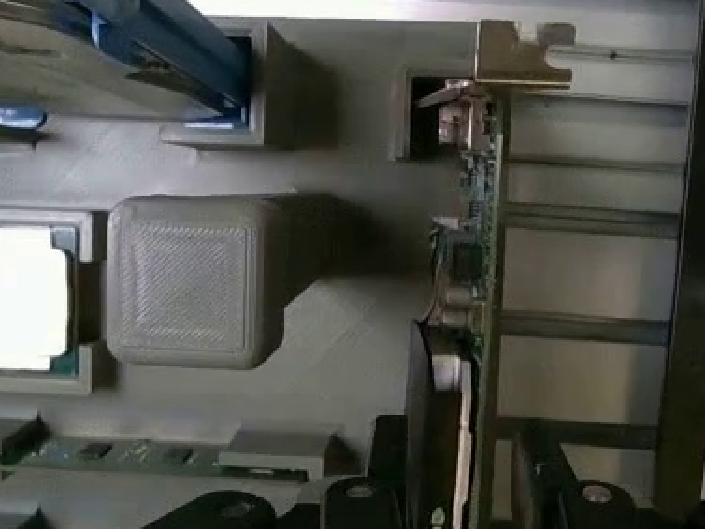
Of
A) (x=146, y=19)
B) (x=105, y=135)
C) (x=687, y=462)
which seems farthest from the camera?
(x=105, y=135)

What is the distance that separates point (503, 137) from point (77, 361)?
0.173 m

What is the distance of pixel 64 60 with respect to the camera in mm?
163

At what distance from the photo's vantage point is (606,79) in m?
0.257

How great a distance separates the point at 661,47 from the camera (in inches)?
9.98

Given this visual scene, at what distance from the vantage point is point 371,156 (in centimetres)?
26.1

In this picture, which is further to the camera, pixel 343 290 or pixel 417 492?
pixel 343 290

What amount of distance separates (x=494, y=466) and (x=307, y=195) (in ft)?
0.399

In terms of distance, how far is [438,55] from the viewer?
0.256 m

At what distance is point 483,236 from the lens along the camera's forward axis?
191mm

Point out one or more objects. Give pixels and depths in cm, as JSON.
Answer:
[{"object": "gray holder", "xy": [315, 386], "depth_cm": 27.1}]

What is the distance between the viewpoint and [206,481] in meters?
0.259

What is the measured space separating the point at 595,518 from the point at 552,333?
0.564 feet

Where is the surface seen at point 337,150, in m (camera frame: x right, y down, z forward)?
(-0.005, -0.041, 0.262)

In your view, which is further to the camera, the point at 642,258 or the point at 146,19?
the point at 642,258

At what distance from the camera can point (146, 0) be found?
0.487 ft

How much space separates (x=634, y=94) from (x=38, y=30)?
0.201 m

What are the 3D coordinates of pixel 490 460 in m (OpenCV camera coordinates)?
(0.051, 0.072, 0.269)
